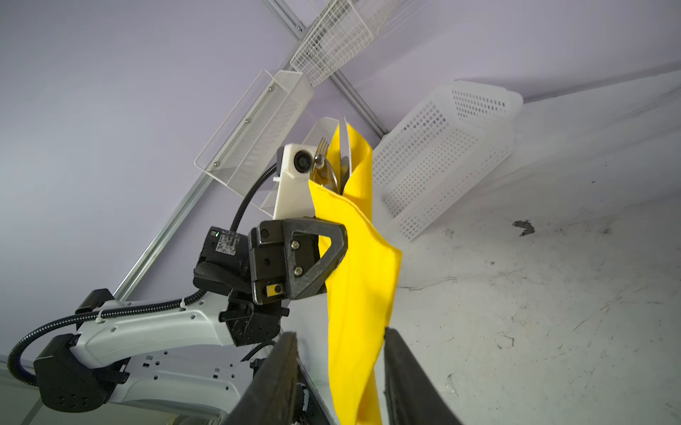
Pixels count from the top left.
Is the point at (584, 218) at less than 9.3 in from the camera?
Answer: no
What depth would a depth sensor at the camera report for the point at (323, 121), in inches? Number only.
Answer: 29.3
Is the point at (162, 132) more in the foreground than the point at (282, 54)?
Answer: yes
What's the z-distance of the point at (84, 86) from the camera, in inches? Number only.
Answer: 20.3
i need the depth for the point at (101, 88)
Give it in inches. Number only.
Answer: 20.9
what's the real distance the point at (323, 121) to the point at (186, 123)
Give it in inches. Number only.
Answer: 14.7
